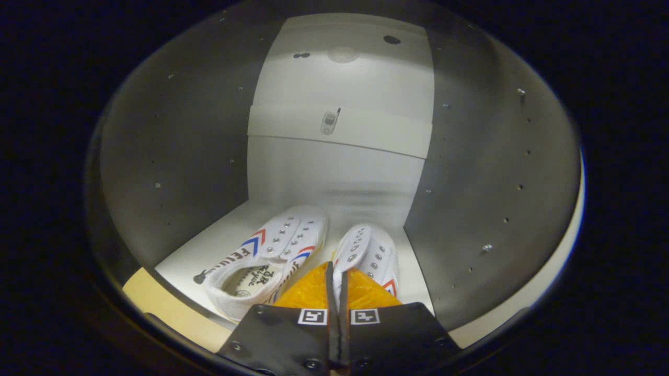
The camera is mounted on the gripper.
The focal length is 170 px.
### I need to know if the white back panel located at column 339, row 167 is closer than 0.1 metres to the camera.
no

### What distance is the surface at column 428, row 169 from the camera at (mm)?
252 millimetres

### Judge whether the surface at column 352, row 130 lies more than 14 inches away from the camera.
no

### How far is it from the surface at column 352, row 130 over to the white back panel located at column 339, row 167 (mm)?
77 millimetres

